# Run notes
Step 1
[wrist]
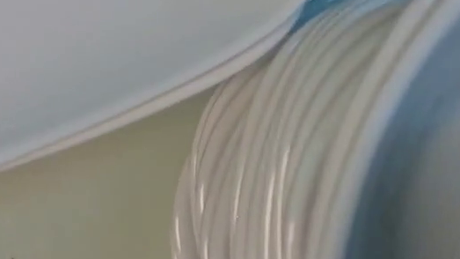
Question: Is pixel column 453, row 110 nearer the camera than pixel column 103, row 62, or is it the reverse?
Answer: pixel column 453, row 110

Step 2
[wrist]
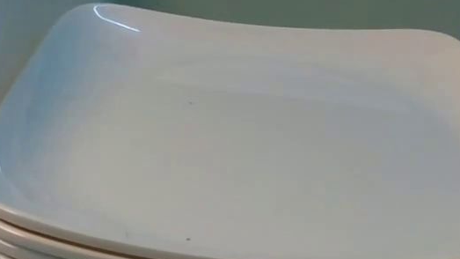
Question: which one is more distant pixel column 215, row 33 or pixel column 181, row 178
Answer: pixel column 215, row 33

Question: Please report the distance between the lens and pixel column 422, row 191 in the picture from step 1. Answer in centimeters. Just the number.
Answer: 16.2

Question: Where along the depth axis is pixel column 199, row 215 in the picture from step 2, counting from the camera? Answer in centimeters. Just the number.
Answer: 32.9

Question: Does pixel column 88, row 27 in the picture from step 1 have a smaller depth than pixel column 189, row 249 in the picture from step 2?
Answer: yes

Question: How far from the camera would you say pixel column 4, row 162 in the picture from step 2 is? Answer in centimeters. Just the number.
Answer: 34.6

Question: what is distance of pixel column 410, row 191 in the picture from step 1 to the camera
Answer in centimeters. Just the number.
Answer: 16.1

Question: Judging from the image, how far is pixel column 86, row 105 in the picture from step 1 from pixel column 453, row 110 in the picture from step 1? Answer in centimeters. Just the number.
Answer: 8.3

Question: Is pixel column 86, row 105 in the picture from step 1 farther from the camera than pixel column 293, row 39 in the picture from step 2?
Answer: no

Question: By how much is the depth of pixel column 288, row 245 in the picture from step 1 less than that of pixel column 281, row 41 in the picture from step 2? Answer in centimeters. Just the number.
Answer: 34.3

